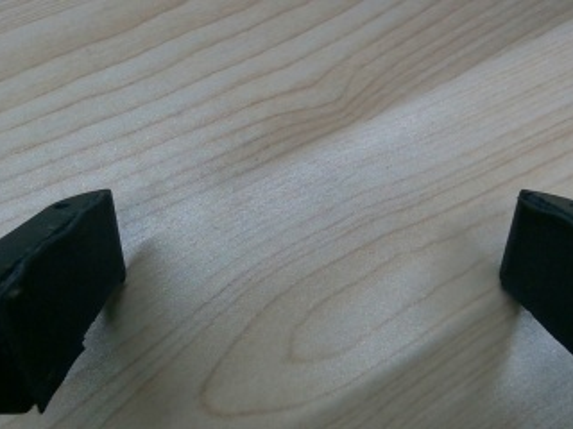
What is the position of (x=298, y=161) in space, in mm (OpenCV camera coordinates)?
(3, -15, 108)

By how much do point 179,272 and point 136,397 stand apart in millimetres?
29

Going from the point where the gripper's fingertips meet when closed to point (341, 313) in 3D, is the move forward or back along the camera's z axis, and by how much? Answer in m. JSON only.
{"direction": "back", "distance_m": 0.020}

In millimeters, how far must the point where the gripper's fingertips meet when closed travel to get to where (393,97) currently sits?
44

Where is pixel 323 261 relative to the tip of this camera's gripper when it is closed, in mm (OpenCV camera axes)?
(0, 10, -15)

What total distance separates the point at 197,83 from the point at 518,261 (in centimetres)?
9.7

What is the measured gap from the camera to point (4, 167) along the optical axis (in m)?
0.105

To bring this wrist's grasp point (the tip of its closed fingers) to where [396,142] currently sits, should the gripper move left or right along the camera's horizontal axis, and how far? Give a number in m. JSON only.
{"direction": "right", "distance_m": 0.022}

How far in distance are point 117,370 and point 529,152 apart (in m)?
0.122

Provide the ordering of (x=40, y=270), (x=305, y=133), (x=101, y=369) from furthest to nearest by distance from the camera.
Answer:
(x=305, y=133)
(x=101, y=369)
(x=40, y=270)

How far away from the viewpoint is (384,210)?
0.336 feet

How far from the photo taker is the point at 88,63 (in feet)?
0.392

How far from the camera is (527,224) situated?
7.7 cm

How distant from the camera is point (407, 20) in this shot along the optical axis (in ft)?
0.424

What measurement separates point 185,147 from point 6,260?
0.193 ft

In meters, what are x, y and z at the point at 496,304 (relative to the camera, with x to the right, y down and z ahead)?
(0.051, 0.022, 0.093)

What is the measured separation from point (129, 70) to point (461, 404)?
0.127m

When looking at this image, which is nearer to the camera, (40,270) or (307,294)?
(40,270)

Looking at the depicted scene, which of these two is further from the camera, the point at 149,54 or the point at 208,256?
the point at 149,54

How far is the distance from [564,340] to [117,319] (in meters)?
0.093

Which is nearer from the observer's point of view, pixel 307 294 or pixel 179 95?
pixel 307 294

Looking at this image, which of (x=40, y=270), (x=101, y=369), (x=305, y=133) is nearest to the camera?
(x=40, y=270)

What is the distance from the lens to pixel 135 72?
0.119 m

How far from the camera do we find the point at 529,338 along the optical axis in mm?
90

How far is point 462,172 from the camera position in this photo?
0.107m

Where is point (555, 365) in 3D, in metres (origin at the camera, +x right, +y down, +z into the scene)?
(0.061, 0.034, 0.088)

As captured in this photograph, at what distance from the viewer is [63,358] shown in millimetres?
65
